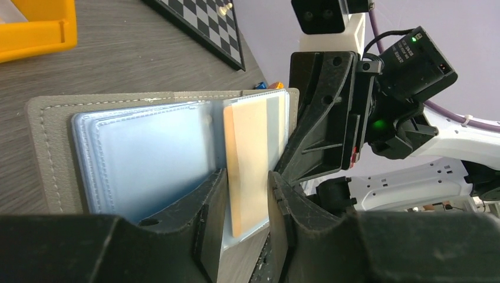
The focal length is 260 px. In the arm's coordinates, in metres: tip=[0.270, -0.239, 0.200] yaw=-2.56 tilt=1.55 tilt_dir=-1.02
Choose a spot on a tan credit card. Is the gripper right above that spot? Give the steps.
Tan credit card: pixel (251, 154)
Spot straight below the gripper: (238, 176)
Gap right in the picture ≈ 0.004 m
Gap up in the picture ≈ 0.014 m
Picture right, in the arm's axes = (cos(yaw), sin(yaw)) = (cos(-2.56), sin(-2.56)) = (-0.836, -0.549)
Picture up, in the arm's axes = (-sin(yaw), cos(yaw)) = (0.549, -0.836)
Move = gap right × picture right + gap up × picture up = 0.004 × (-0.836, -0.549) + 0.014 × (0.549, -0.836) = (0.004, -0.014) m
New position = tip + move = (0.270, -0.239) + (0.004, -0.014) = (0.274, -0.253) m
Distance to move = √(0.004² + (-0.014)²) = 0.015 m
Lined up (within 0.02 m)? 0.015 < 0.02, so yes
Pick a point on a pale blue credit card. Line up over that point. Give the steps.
Pale blue credit card: pixel (147, 158)
Spot straight below the gripper: (238, 176)
Gap right in the picture ≈ -0.055 m
Gap up in the picture ≈ -0.015 m (measured in the arm's xy plane; from this camera angle, the point appears above the landing spot)
Picture right, in the arm's axes = (cos(yaw), sin(yaw)) = (cos(-2.56), sin(-2.56)) = (-0.836, -0.549)
Picture up, in the arm's axes = (-sin(yaw), cos(yaw)) = (0.549, -0.836)
Move = gap right × picture right + gap up × picture up = -0.055 × (-0.836, -0.549) + (-0.015) × (0.549, -0.836) = (0.038, 0.043) m
New position = tip + move = (0.270, -0.239) + (0.038, 0.043) = (0.308, -0.196) m
Distance to move = √(0.038² + 0.043²) = 0.057 m
Lined up before the move (within 0.02 m)? 0.057 ≥ 0.02, so no
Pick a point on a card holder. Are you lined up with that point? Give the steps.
Card holder: pixel (48, 154)
Spot straight below the gripper: (238, 176)
Gap right in the picture ≈ -0.087 m
Gap up in the picture ≈ -0.027 m (measured in the arm's xy plane; from this camera angle, the point appears above the landing spot)
Picture right, in the arm's axes = (cos(yaw), sin(yaw)) = (cos(-2.56), sin(-2.56)) = (-0.836, -0.549)
Picture up, in the arm's axes = (-sin(yaw), cos(yaw)) = (0.549, -0.836)
Move = gap right × picture right + gap up × picture up = -0.087 × (-0.836, -0.549) + (-0.027) × (0.549, -0.836) = (0.058, 0.070) m
New position = tip + move = (0.270, -0.239) + (0.058, 0.070) = (0.328, -0.169) m
Distance to move = √(0.058² + 0.070²) = 0.091 m
Lined up (within 0.02 m)? 0.091 ≥ 0.02, so no
